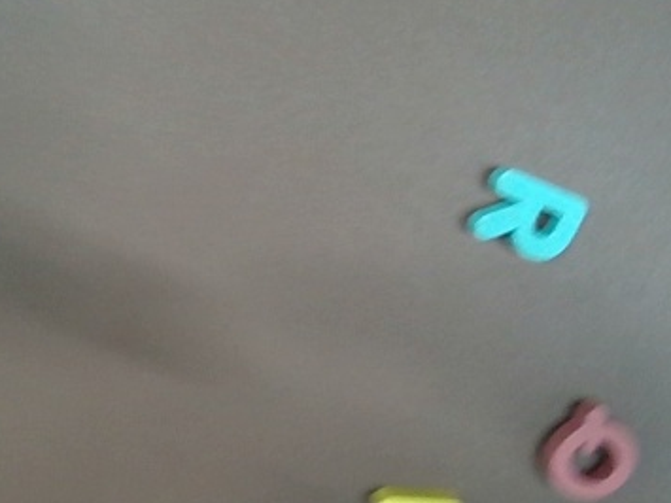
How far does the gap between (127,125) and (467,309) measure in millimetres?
140

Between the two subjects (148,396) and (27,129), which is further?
(148,396)

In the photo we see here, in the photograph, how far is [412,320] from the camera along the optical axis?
27.8 cm

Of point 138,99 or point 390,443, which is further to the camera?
point 390,443

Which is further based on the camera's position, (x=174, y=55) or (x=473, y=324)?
(x=473, y=324)

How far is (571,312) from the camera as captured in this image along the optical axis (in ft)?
0.938

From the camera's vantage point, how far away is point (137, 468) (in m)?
0.275

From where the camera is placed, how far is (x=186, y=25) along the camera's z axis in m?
0.247

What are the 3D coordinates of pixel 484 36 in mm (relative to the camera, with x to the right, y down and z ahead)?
(49, -72, 261)

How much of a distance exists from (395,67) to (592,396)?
14.6cm

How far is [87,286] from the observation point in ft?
0.850

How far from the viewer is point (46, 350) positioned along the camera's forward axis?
0.261m

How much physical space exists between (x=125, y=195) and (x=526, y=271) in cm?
14.8

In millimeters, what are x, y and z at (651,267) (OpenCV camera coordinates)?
(115, 7, 286)

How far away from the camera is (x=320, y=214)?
0.266 metres

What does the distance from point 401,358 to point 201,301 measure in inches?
3.09

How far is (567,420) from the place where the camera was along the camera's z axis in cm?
29.5

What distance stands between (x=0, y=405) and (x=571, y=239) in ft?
0.728

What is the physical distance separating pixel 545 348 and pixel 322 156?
0.112m

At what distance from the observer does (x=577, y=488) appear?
29.4cm

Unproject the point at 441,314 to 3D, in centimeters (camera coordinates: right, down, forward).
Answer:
(3.9, 2.4, 27.9)
